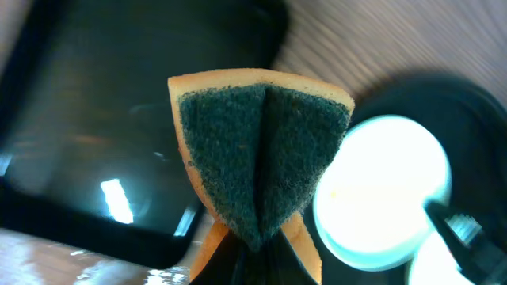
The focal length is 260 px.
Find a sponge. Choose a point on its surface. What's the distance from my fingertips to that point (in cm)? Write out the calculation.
Where the fingertips would meet: at (252, 233), depth ~ 9.5 cm
Sponge: at (261, 119), depth ~ 7.3 cm
Ahead = object depth - fingertip depth = 7.3 - 9.5 = -2.2 cm
Right of the fingertips ~ 0.3 cm
Down from the fingertips ~ -4.0 cm
Total distance = sqrt(ahead**2 + right**2 + down**2) = sqrt((-2.2)**2 + 0.3**2 + (-4.0)**2) = 4.6 cm
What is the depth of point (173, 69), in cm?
24.6
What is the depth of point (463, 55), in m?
0.335
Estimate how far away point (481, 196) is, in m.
0.377
